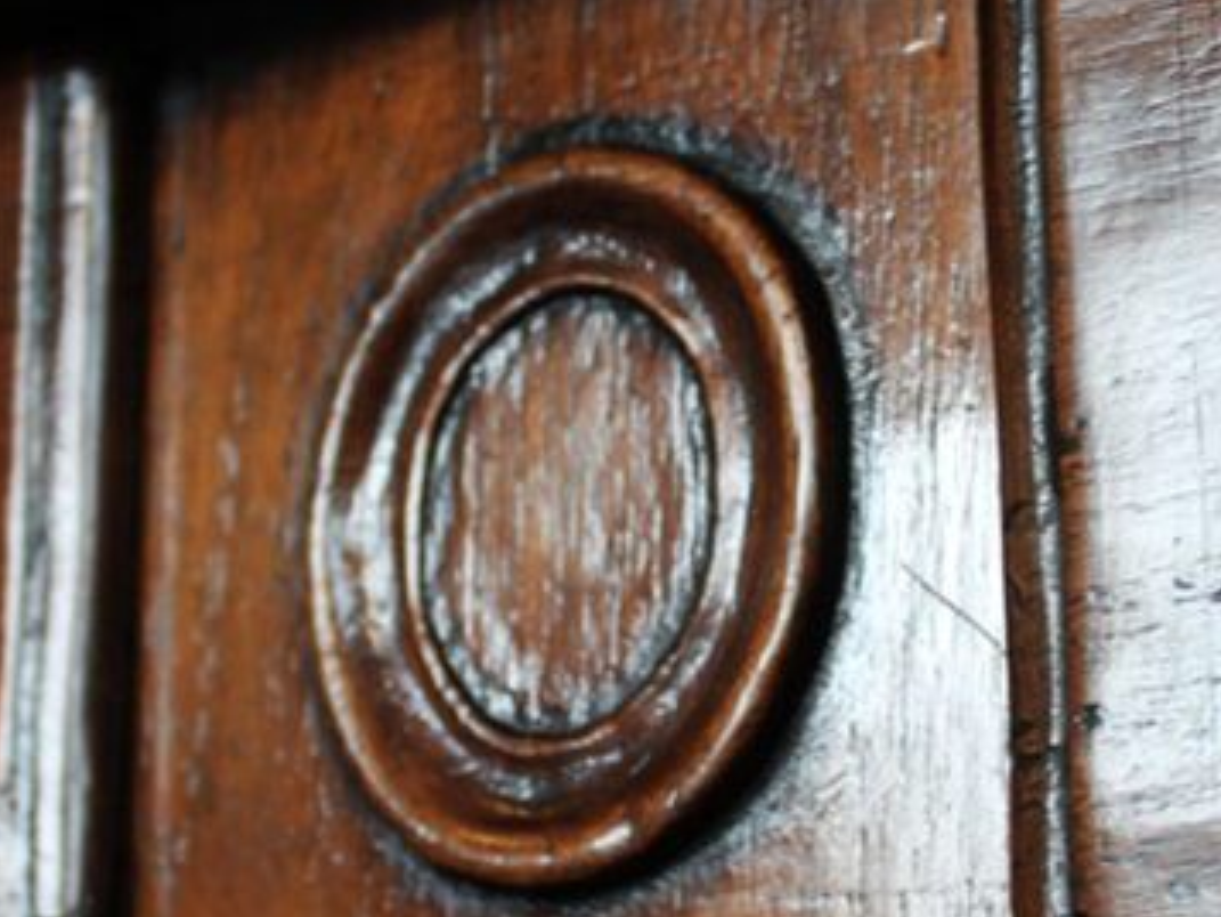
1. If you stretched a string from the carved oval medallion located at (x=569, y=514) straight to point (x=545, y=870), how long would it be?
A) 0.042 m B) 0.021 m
A
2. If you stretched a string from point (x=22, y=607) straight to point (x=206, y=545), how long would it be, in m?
0.023 m
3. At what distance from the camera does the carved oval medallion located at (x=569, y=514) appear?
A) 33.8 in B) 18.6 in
B
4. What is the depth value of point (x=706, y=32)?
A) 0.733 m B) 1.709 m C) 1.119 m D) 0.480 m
D
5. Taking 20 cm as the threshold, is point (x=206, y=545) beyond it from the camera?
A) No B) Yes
B
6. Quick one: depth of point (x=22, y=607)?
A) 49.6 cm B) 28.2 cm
A
